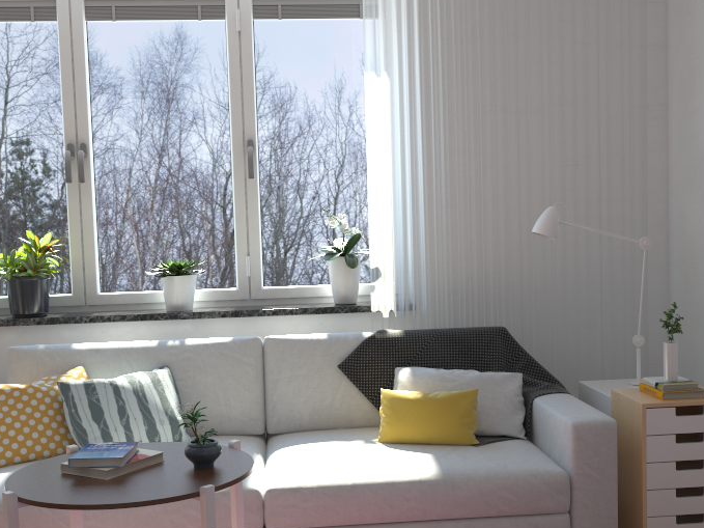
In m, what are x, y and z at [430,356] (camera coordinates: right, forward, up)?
(0.33, 3.82, -0.39)

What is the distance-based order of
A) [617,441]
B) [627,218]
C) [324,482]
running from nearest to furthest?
1. [324,482]
2. [617,441]
3. [627,218]

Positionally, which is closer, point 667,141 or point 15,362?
point 15,362

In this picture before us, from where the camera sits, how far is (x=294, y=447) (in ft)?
11.4

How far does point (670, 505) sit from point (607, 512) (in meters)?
0.24

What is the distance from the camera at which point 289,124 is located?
438cm

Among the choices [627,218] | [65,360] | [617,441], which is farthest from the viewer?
[627,218]

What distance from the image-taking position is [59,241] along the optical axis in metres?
4.31

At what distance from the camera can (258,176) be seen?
435 cm

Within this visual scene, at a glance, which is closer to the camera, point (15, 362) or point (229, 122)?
point (15, 362)

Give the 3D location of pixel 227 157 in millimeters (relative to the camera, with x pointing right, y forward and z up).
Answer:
(-585, 4362, 501)

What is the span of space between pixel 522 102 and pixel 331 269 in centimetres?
114

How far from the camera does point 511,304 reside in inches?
164

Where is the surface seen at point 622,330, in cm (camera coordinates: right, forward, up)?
(124, 419, -30)

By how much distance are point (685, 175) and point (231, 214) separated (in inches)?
81.9

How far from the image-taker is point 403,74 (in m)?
4.07

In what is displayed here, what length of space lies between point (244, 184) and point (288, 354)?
3.10 ft

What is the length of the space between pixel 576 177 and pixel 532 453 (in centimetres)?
145

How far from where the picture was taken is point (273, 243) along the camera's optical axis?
14.4ft

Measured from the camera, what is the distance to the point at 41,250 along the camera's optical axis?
412cm

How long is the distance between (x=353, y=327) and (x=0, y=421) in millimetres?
1549

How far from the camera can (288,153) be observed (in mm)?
4385

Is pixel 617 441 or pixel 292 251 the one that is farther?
pixel 292 251
